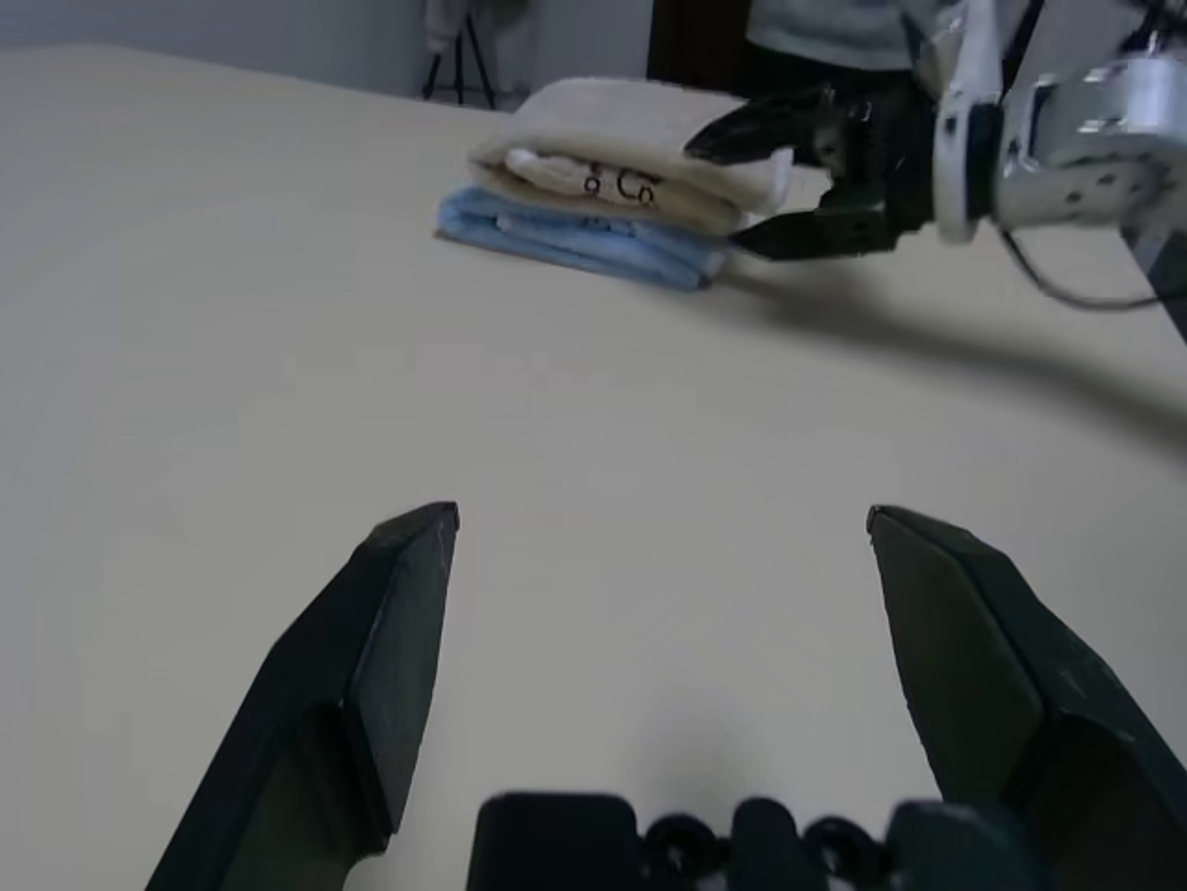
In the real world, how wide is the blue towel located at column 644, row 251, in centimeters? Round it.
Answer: 3 centimeters, roughly.
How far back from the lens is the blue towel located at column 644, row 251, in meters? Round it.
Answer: 0.49 meters, roughly.
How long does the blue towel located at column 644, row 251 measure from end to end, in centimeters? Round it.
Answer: around 20 centimeters
